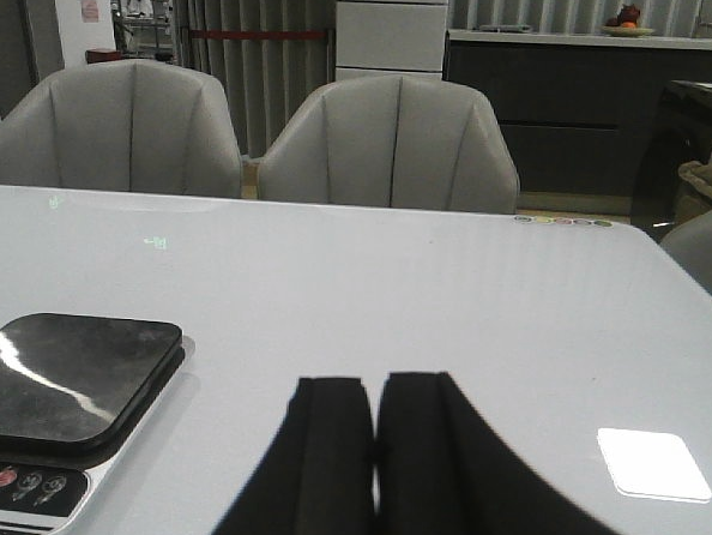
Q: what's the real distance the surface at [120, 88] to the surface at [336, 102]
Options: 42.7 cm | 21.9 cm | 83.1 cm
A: 42.7 cm
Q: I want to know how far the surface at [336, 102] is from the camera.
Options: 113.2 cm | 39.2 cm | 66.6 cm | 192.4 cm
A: 113.2 cm
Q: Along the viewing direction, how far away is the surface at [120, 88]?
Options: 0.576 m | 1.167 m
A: 1.167 m
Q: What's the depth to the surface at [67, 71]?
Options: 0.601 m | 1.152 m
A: 1.152 m
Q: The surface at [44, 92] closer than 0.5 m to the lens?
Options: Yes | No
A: No
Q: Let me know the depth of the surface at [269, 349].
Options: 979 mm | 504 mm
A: 504 mm
